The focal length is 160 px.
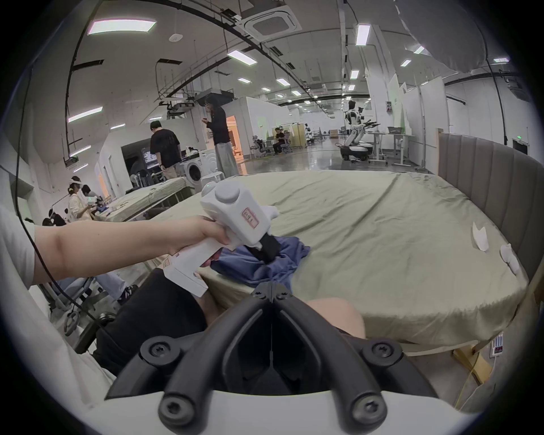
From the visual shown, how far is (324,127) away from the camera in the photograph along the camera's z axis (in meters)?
6.656

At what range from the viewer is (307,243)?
452 millimetres

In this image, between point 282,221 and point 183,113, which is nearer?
point 282,221

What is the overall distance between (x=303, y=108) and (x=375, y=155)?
487.4 cm

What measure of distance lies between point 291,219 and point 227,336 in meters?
0.541

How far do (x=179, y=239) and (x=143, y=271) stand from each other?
1517 mm

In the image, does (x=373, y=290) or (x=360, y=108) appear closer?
(x=373, y=290)

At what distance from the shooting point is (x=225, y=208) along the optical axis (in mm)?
221

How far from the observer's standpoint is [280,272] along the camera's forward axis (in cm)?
34.3

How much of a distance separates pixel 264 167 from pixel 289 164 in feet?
2.582

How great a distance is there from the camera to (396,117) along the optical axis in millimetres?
2677

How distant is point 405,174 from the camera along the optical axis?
0.876 m

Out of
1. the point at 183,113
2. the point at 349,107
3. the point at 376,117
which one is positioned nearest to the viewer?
the point at 349,107

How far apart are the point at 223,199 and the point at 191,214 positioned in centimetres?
74.0

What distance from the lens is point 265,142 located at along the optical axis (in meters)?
6.822

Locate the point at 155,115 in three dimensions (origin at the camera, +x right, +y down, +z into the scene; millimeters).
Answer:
(-5380, -4726, 5147)

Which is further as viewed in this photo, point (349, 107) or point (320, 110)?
point (320, 110)

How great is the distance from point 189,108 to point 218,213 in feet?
28.815

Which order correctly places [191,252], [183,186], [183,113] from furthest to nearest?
[183,113]
[183,186]
[191,252]

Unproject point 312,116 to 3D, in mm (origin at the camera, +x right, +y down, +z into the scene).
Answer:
(1932, -4878, 6665)

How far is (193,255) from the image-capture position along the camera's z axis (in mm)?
221

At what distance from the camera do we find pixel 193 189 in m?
2.115

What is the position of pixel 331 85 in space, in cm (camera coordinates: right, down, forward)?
(296.0, -655.4, 584.8)
